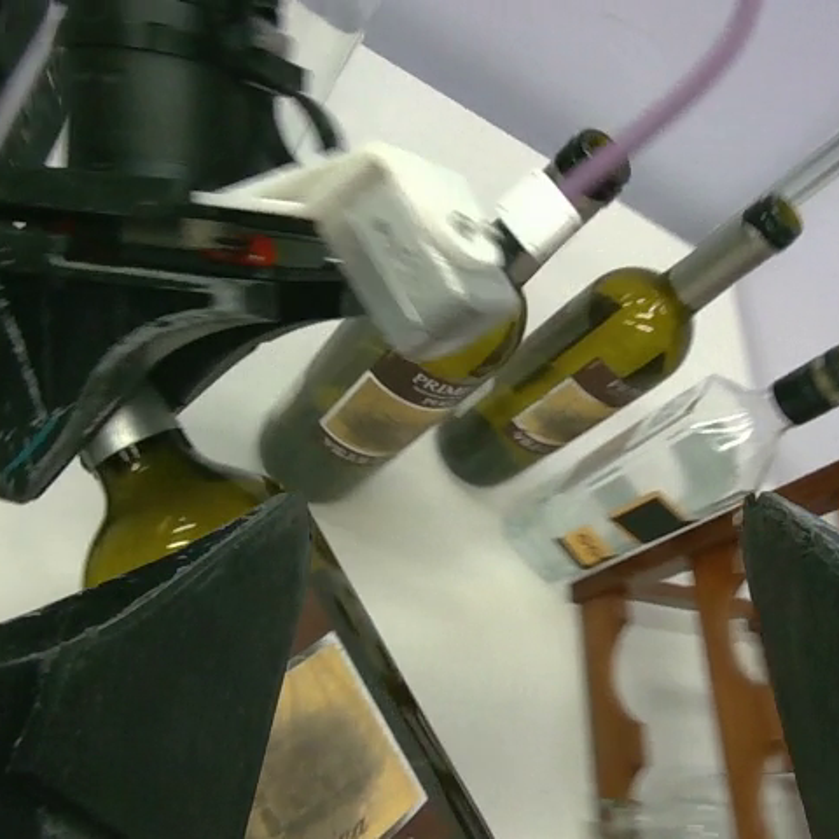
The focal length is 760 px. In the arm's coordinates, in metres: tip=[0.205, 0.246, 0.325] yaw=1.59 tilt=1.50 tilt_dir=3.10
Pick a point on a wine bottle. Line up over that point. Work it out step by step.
Wine bottle: pixel (677, 467)
Going straight down, the gripper lands at: (126, 751)
Gap right in the picture: about 0.224 m
Gap up in the picture: about 0.159 m
Picture right, in the arm's axes = (cos(yaw), sin(yaw)) = (cos(1.59), sin(1.59)) = (-0.019, 1.000)
Picture up, in the arm's axes = (-sin(yaw), cos(yaw)) = (-1.000, -0.019)
Move = gap right * picture right + gap up * picture up = 0.224 * (-0.019, 1.000) + 0.159 * (-1.000, -0.019) = (-0.163, 0.221) m
Goal = tip + move = (0.205, 0.246) + (-0.163, 0.221) = (0.042, 0.467) m
Distance to move = sqrt((-0.163)^2 + 0.221^2) = 0.275 m
Lined up to begin with (within 0.02 m)? 0.275 >= 0.02, so no
